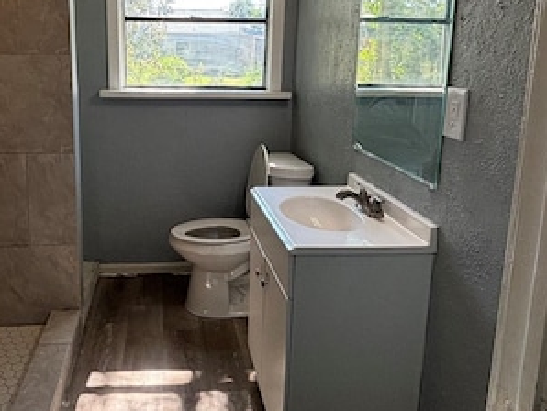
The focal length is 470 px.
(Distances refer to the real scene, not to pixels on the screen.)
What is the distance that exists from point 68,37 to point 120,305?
1490 mm

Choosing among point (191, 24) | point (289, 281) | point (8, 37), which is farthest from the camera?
point (191, 24)

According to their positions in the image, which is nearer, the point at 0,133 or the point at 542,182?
the point at 542,182

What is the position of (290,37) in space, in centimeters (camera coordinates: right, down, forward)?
(9, -101, 275)

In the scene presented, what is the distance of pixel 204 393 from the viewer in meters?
2.06

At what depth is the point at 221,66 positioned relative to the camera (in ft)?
9.05

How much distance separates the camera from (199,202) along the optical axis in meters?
2.92

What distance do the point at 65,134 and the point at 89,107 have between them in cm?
59

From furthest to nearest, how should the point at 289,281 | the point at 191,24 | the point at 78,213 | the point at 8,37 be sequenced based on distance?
the point at 191,24 > the point at 78,213 > the point at 8,37 > the point at 289,281

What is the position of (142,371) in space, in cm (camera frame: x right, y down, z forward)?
(-60, 72, 214)

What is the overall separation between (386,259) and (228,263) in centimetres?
117

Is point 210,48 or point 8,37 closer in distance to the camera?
point 8,37

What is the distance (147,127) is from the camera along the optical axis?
270 centimetres

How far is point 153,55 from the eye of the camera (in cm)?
265

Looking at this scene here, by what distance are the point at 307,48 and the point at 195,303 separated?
4.96 feet

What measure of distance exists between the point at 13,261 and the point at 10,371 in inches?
20.5

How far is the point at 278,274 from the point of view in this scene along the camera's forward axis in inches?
61.7

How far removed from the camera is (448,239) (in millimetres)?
1447

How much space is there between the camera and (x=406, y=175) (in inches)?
64.1

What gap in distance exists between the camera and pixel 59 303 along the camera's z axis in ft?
7.56

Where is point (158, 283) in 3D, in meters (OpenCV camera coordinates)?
(-0.73, 0.46, 2.90)

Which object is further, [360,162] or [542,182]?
[360,162]

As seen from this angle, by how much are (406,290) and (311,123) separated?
4.02ft
